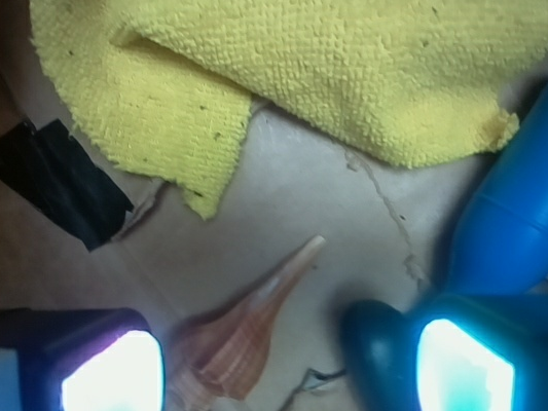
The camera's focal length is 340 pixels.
sensor-to-point (394,370) distance (cm): 10.0
distance from point (39,257) to point (394,370) (cm): 12.7
real distance point (428,100) to point (397,223) (cm): 4.4
point (47,231) / point (452,274) distance (cm): 14.1
range to point (39,257) (cm): 11.8
farther from viewpoint point (428,100) vs point (397,223): point (397,223)
